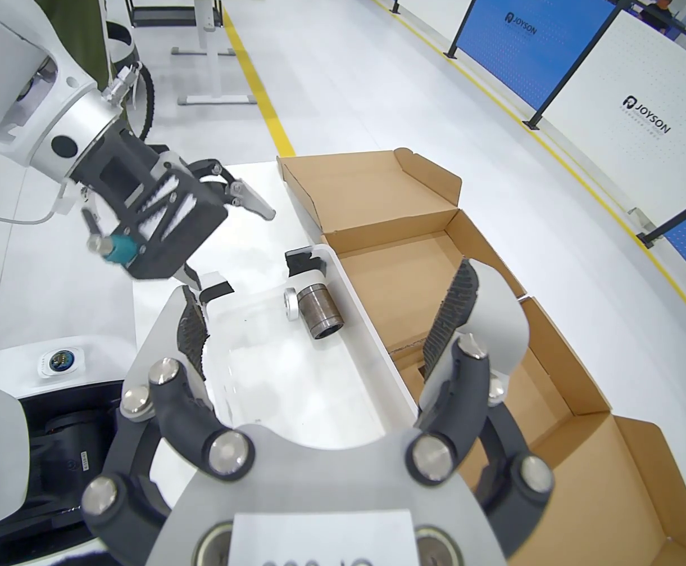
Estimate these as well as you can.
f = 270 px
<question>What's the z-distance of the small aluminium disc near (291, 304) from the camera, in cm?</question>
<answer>Approx. 39 centimeters</answer>
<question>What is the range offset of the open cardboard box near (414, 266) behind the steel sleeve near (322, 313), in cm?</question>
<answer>Approx. 15 centimeters</answer>
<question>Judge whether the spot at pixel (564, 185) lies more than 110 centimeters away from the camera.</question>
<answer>Yes</answer>
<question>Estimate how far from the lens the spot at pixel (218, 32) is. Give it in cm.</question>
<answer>Approx. 223 centimeters</answer>
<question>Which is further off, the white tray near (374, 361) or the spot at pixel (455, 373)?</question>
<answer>The white tray near (374, 361)</answer>
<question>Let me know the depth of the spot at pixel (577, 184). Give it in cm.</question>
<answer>Approx. 217 centimeters</answer>
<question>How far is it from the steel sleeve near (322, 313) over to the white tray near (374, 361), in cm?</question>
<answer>Approx. 10 centimeters</answer>
